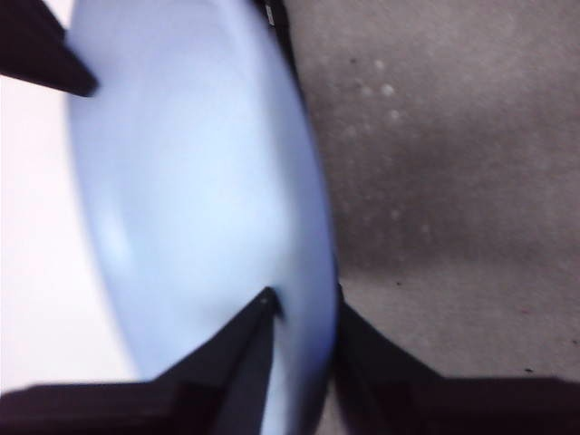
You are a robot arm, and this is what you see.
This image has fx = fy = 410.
Query: Could you figure out which of the blue plate at <200, 208> and pixel <381, 343> is farther away?
Result: the blue plate at <200, 208>
Query: By what amount is pixel <548, 94> deeper than pixel <271, 91> in millimeters? A rough figure will do.
Result: approx. 180 millimeters
Query: How long would a straight line from the blue plate at <200, 208> to pixel <548, 94> be in millimeters? A rough figure will do.
Result: approx. 239 millimeters
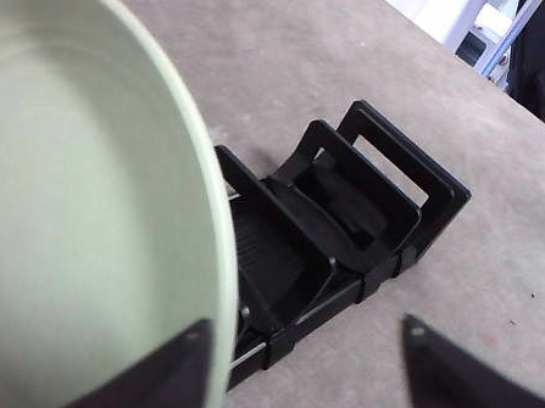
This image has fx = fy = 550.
Query: Could you figure out which of the green plate at <55, 200> and pixel <171, 247> is farther away?
Result: the green plate at <55, 200>
Query: By what amount is pixel <399, 54> deeper than pixel <504, 289> in millimeters? A rough figure will do.
Result: approx. 297 millimeters
Query: How long would a straight line from the green plate at <55, 200> to pixel <170, 9> be in millimeters? A rough figure will do.
Result: approx. 437 millimeters
